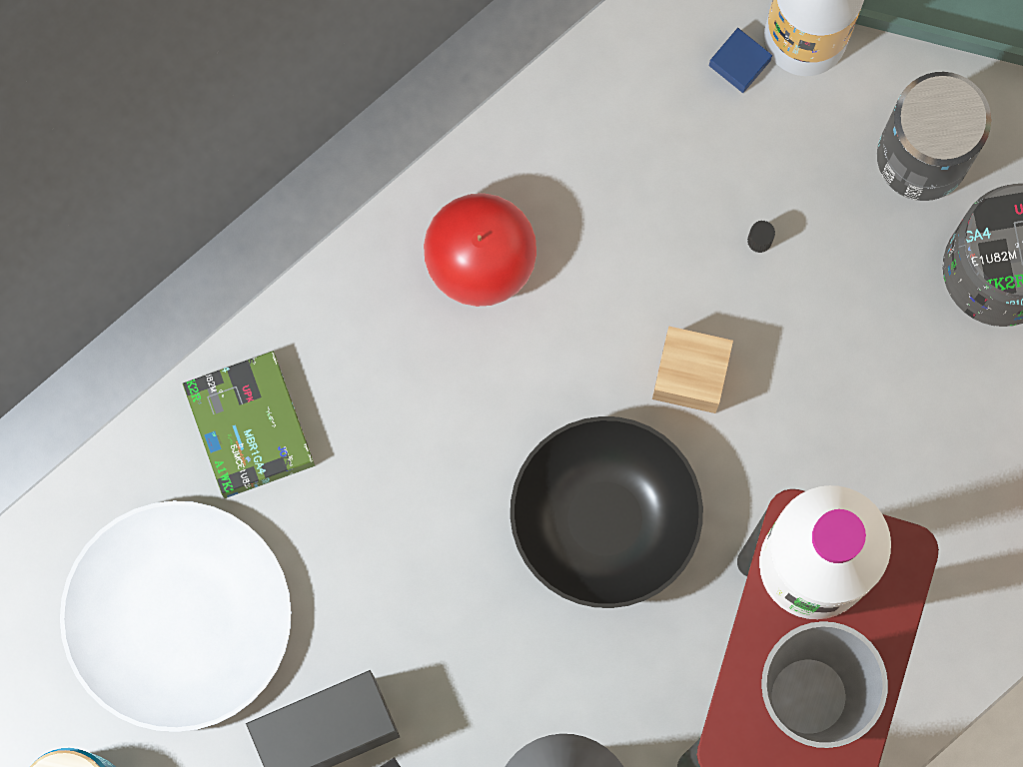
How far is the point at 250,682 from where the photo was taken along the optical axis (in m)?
2.36

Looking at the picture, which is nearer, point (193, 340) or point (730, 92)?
point (730, 92)

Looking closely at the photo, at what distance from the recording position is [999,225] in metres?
2.32

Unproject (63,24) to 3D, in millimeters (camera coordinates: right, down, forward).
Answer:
(-292, -234, 2229)

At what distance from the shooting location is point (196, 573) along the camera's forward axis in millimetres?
2392

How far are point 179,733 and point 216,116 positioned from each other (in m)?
0.56

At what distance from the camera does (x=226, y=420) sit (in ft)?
7.82

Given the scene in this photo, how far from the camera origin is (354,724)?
229.8cm

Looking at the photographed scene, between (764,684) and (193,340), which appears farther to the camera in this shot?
(193,340)

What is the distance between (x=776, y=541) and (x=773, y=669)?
0.09 metres

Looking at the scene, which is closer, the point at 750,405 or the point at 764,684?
the point at 764,684

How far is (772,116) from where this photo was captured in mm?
2446

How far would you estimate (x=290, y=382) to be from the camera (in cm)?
241.7

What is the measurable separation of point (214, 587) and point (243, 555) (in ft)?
0.10

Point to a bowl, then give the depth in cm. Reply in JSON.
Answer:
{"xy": [175, 616], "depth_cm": 238.8}

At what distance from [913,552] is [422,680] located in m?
0.42

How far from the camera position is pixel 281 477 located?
240.3 cm

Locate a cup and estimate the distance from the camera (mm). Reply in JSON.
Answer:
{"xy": [824, 684], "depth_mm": 2098}

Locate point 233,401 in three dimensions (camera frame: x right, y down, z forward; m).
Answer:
(-0.194, 0.013, 2.387)
